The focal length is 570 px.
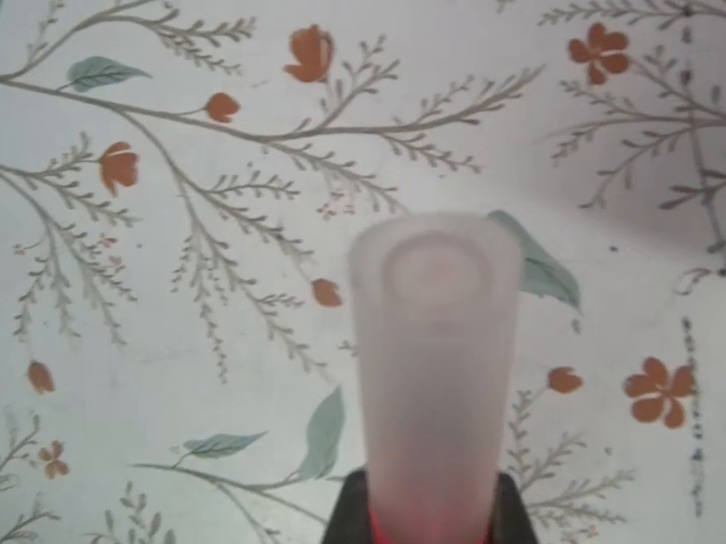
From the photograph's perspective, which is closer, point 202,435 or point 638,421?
point 638,421

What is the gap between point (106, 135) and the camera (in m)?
0.192

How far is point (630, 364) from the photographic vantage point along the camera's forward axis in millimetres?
143

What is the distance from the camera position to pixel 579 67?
0.444ft

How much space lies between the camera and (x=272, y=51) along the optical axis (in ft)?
0.546

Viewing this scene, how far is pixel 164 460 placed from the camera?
20.1 centimetres

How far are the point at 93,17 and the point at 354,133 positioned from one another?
0.322 ft

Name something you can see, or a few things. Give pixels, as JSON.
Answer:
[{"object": "frosted cap", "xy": [434, 357]}]

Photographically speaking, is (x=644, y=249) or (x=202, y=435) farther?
(x=202, y=435)

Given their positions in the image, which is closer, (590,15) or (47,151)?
(590,15)

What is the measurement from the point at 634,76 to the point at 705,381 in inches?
2.87

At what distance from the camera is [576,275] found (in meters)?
0.144

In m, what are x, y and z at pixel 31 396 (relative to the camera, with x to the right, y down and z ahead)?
(-0.111, 0.037, 0.219)

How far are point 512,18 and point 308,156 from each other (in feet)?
0.224

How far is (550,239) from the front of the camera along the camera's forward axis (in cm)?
14.5

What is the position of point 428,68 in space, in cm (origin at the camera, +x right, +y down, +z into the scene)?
(1.8, -5.3, 15.0)

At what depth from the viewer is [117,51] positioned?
0.612 feet
